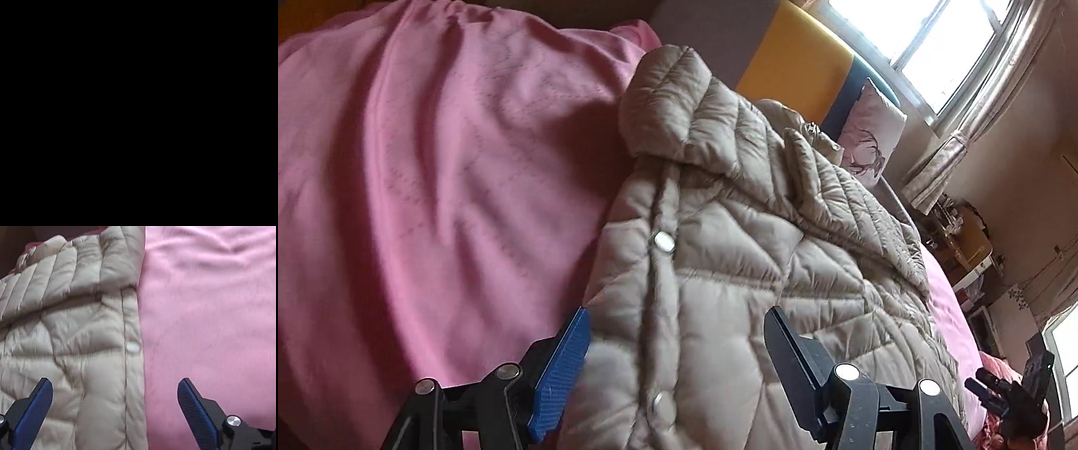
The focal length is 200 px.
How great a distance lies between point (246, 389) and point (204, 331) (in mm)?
76

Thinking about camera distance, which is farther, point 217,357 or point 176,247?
point 176,247

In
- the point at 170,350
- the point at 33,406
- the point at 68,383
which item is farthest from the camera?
the point at 170,350

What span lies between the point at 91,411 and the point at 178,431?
0.238ft

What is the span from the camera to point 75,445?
128 mm

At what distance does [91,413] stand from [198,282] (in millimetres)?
200

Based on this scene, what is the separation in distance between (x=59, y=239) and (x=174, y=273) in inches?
13.32

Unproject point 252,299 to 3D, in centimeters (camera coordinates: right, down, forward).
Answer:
(13.2, -4.2, 19.7)

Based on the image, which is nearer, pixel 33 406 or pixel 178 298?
pixel 33 406

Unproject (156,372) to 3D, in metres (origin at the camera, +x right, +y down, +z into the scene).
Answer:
(0.018, 0.033, 0.190)

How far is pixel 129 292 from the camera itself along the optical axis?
0.758 feet

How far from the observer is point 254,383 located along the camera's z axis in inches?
5.76

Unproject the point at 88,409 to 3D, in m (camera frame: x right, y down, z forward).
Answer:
(-0.037, 0.055, 0.143)

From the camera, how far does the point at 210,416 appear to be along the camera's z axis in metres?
0.084

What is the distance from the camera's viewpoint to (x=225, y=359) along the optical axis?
17.3 centimetres

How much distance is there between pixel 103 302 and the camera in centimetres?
22.2

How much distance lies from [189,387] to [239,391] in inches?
2.77

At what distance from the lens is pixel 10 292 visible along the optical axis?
0.969ft

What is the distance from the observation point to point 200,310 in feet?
0.712

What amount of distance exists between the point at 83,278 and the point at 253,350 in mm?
211

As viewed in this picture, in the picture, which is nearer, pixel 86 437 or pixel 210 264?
pixel 86 437

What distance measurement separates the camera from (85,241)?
303mm

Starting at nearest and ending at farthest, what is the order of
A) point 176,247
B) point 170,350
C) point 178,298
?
point 170,350 < point 178,298 < point 176,247
